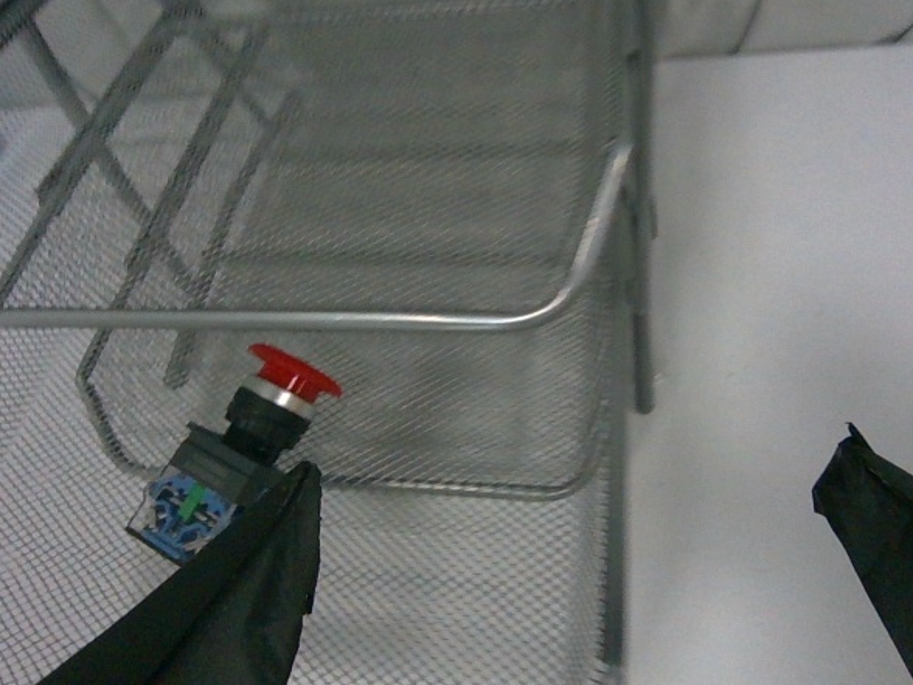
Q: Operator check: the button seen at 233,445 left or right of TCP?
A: left
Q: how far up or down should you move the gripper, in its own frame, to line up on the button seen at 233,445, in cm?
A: 9 down
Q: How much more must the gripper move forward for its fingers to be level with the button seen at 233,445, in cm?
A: 11
